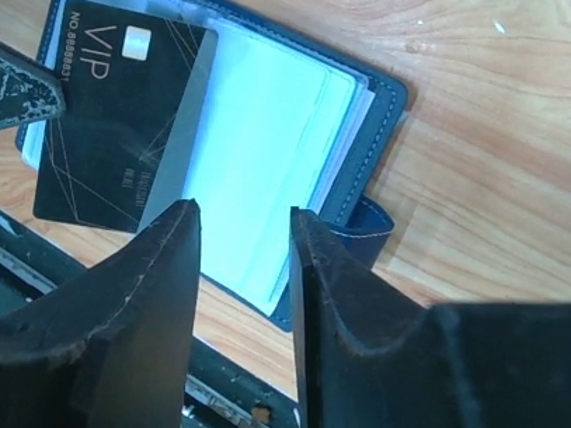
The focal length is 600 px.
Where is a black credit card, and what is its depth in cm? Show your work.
Position in the image: (133, 56)
Edge pixels: (100, 225), (142, 14)
Apparent span = √((142 − 100)² + (225 − 14)²) = 215 px
Actual span ≈ 8.1 cm
Distance from the camera = focal length × actual span ÷ apparent span = 600 × 8.1 ÷ 215 = 22.6 cm
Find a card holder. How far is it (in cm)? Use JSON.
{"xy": [357, 216], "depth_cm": 21.2}
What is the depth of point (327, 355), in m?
0.068
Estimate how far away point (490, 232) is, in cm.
19.8
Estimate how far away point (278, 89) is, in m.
0.213
